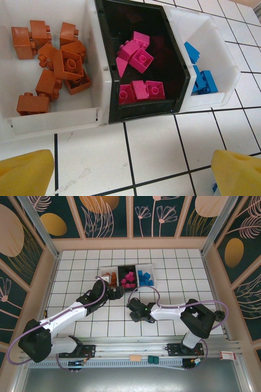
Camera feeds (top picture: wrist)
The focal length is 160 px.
Seen from the wrist camera, the black bin near (142, 113) is offset from the fingertips by 1.7 cm right.
The fingertips would come level with the black bin near (142, 113) after a forward move of 13.1 cm.
